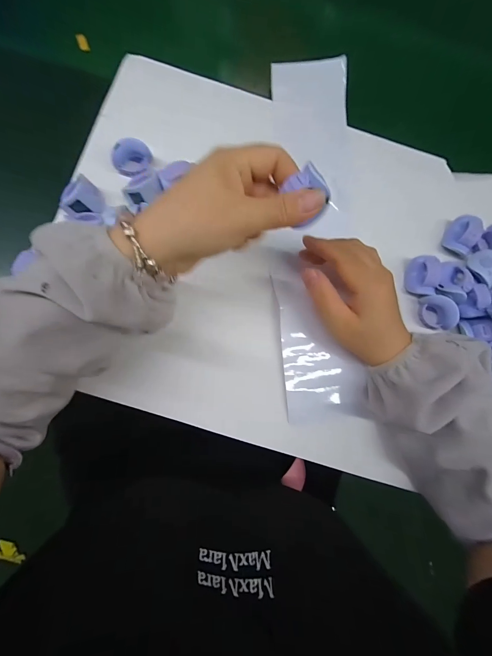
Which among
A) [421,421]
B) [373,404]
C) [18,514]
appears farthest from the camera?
[18,514]

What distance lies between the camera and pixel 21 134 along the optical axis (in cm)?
57.3

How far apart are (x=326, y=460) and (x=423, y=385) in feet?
0.398

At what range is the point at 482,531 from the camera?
0.243 meters

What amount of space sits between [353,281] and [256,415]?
15.9cm

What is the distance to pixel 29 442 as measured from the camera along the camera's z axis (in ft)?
0.776

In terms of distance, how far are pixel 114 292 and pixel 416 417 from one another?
0.247m

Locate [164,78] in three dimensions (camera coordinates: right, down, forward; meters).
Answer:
(-0.096, -0.296, 0.358)

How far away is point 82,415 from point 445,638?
44.0 centimetres

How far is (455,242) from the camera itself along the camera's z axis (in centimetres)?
32.4

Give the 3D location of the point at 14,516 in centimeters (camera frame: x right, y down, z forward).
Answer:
(-25.6, 20.9, 33.3)

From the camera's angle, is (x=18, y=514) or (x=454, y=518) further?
(x=18, y=514)

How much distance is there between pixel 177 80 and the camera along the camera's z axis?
363 millimetres

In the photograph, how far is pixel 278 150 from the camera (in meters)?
0.200

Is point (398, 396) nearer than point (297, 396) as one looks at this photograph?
Yes

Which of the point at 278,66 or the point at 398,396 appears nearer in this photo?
the point at 398,396

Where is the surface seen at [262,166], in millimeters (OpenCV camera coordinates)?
(11, -108, 201)

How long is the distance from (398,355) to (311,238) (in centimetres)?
13.2

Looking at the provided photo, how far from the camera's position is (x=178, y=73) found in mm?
360

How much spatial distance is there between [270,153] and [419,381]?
21.3 cm

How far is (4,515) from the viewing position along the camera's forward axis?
329mm

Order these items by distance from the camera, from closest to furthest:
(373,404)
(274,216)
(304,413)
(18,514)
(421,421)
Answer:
(274,216), (421,421), (373,404), (304,413), (18,514)

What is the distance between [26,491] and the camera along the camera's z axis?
34.8 centimetres
